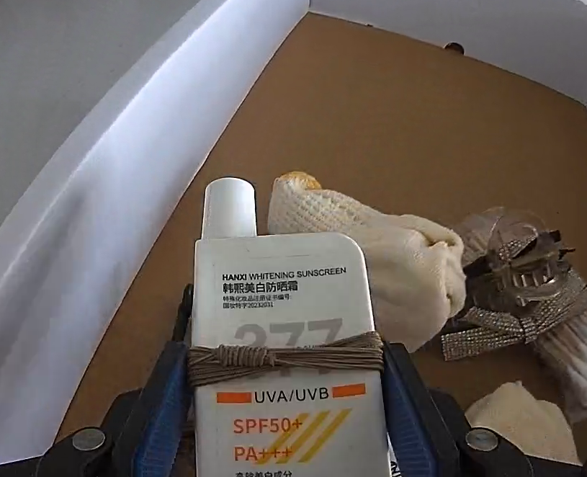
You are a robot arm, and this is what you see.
In this image, the depth of the rhinestone hair clip at 516,290 is roughly 17.1 centimeters.
As far as I can tell, the white sunscreen bottle at 289,376 is 10.4 centimeters from the camera.
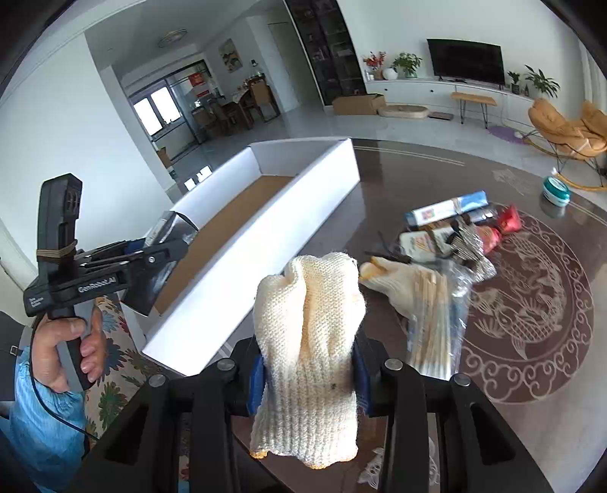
In this image, the depth of the knit glove at 309,341 is roughly 9.3 centimeters.
As far as I can tell, the point at 469,336 is 21.3 centimeters from the camera.
